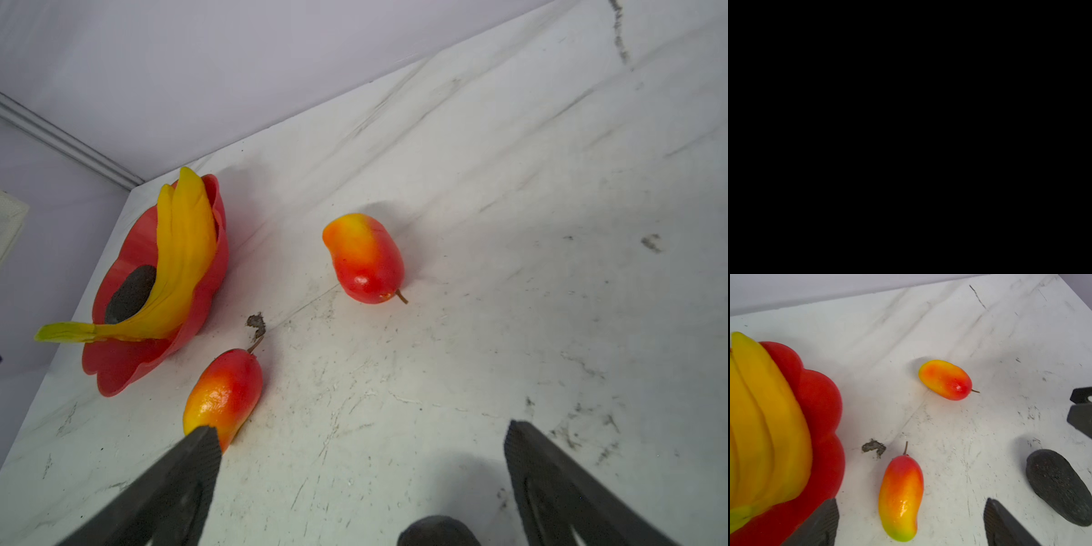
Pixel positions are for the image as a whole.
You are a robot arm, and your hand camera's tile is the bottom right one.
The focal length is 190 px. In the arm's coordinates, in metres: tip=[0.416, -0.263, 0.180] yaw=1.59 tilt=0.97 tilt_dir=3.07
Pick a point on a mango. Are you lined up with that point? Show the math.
Mango: pixel (901, 497)
Where the gripper would land, going straight down: (896, 514)
Offset right in the picture ≈ 0.004 m
Offset up in the picture ≈ 0.014 m
Picture right, in the arm's axes = (cos(yaw), sin(yaw)) = (cos(1.59), sin(1.59)) = (-0.019, 1.000)
Picture up, in the arm's axes = (-sin(yaw), cos(yaw)) = (-1.000, -0.019)
Move = offset right × picture right + offset up × picture up = 0.004 × (-0.019, 1.000) + 0.014 × (-1.000, -0.019) = (-0.014, 0.004) m
New position = tip + move = (0.416, -0.263) + (-0.014, 0.004) = (0.402, -0.259) m
Distance to move = √((-0.014)² + 0.004²) = 0.015 m
Lined up (within 0.02 m)? 0.015 < 0.02, so yes
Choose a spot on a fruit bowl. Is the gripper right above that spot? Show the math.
Fruit bowl: pixel (820, 398)
Where the gripper would land, going straight down: (896, 514)
Offset right in the picture ≈ -0.098 m
Offset up in the picture ≈ 0.119 m
Picture right, in the arm's axes = (cos(yaw), sin(yaw)) = (cos(1.59), sin(1.59)) = (-0.019, 1.000)
Picture up, in the arm's axes = (-sin(yaw), cos(yaw)) = (-1.000, -0.019)
Move = offset right × picture right + offset up × picture up = -0.098 × (-0.019, 1.000) + 0.119 × (-1.000, -0.019) = (-0.117, -0.100) m
New position = tip + move = (0.416, -0.263) + (-0.117, -0.100) = (0.299, -0.363) m
Distance to move = √((-0.117)² + (-0.100)²) = 0.154 m
Lined up (within 0.02 m)? 0.154 ≥ 0.02, so no
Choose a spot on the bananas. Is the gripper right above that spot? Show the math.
Bananas: pixel (746, 415)
Where the gripper would land, going straight down: (896, 514)
Offset right in the picture ≈ -0.171 m
Offset up in the picture ≈ 0.091 m
Picture right, in the arm's axes = (cos(yaw), sin(yaw)) = (cos(1.59), sin(1.59)) = (-0.019, 1.000)
Picture up, in the arm's axes = (-sin(yaw), cos(yaw)) = (-1.000, -0.019)
Move = offset right × picture right + offset up × picture up = -0.171 × (-0.019, 1.000) + 0.091 × (-1.000, -0.019) = (-0.088, -0.173) m
New position = tip + move = (0.416, -0.263) + (-0.088, -0.173) = (0.328, -0.436) m
Distance to move = √((-0.088)² + (-0.173)²) = 0.194 m
Lined up (within 0.02 m)? 0.194 ≥ 0.02, so no
